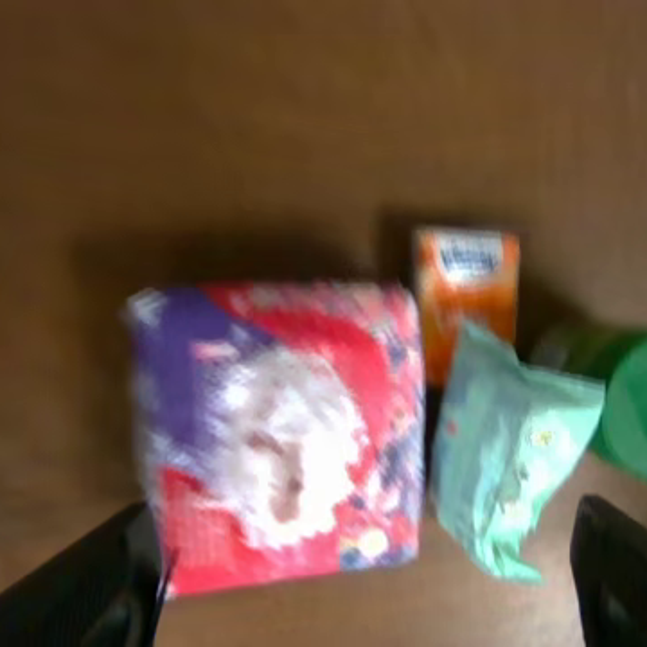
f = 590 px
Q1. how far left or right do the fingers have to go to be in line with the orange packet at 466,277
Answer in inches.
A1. 1.8 in right

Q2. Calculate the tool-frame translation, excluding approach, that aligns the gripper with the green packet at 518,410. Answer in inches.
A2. 2.5 in right, 2.8 in down

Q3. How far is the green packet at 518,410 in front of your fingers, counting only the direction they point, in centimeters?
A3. 13.7 cm

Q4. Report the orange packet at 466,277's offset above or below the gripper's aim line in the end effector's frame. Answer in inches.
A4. 1.3 in down

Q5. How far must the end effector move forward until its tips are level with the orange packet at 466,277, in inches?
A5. 7.8 in

